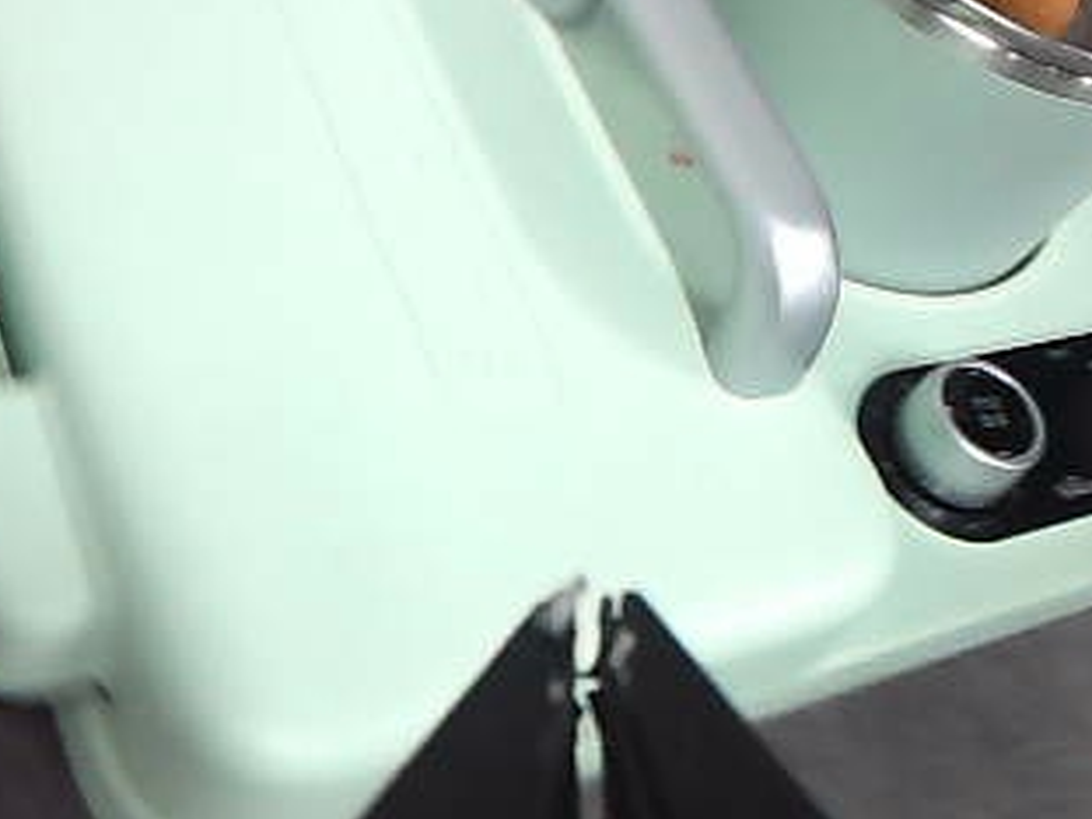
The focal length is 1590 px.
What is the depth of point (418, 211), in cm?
34.5
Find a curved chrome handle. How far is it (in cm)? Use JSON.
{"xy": [715, 162], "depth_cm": 34.0}
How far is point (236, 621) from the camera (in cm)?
27.3
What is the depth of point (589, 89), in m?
0.390
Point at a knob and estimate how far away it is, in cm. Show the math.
Position in the image: (971, 425)
Opposite edges: (917, 381), (1018, 482)
Span in pixels = √((1018 − 917)² + (482 − 381)²) = 143 px
Physical span ≈ 3.4 cm
Depth = focal length × physical span ÷ span in pixels = 1590 × 3.4 ÷ 143 = 37.8 cm
